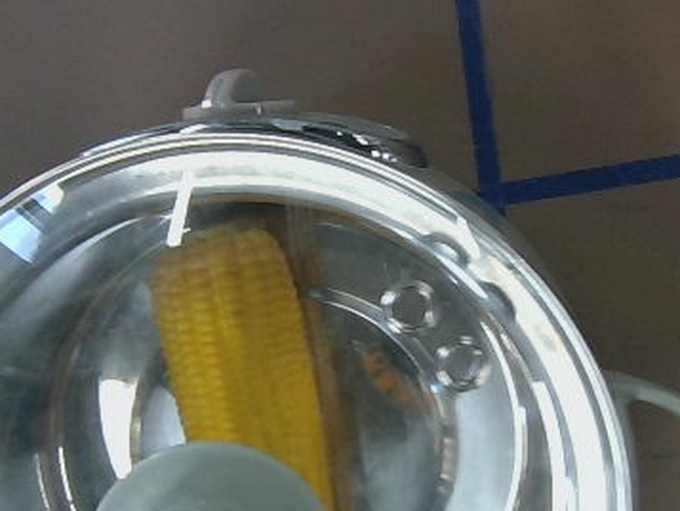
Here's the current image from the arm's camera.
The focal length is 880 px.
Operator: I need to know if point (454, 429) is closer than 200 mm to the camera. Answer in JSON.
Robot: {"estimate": false}
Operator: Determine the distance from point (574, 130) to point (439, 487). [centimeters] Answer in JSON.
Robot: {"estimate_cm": 16.2}
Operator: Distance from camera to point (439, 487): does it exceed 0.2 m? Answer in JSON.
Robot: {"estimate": true}
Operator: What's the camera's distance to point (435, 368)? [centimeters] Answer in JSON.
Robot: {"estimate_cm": 32.5}
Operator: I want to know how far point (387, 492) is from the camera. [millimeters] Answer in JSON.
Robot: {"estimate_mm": 336}
